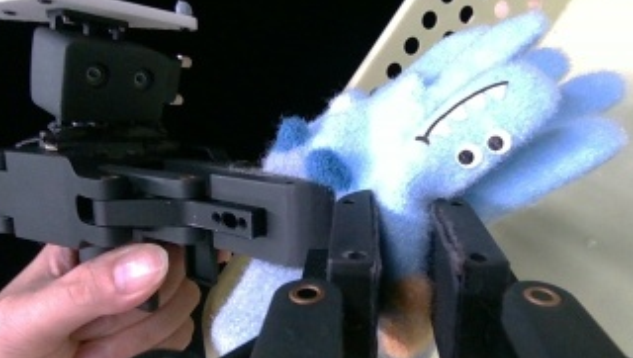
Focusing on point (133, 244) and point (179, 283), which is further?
point (179, 283)

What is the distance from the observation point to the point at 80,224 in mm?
142

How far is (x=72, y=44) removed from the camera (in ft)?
0.514

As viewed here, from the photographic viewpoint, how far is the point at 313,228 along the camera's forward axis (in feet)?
0.399

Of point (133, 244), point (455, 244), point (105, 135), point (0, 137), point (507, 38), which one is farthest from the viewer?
point (0, 137)

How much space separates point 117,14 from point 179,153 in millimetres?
57

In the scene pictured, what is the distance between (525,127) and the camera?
0.082 meters

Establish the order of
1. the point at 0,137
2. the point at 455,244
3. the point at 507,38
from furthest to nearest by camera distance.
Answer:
1. the point at 0,137
2. the point at 507,38
3. the point at 455,244

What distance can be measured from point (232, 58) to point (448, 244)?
28.80 inches

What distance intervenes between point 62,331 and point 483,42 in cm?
16.0

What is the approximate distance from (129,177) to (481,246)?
0.371 ft

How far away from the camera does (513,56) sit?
0.306 ft

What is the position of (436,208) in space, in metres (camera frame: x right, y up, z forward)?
(0.025, -0.006, 0.089)

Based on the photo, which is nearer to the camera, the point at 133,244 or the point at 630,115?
the point at 133,244

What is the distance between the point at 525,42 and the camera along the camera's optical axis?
0.308 ft

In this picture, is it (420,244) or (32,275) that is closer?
(420,244)

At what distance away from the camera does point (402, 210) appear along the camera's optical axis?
0.093 metres

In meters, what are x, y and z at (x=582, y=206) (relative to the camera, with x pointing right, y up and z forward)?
(0.117, -0.012, 0.179)

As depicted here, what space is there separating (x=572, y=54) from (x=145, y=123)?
213 millimetres

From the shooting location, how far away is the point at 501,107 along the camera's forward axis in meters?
0.084

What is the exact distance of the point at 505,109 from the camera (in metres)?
0.084

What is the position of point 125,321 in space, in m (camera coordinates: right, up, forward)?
(-0.074, -0.056, 0.173)
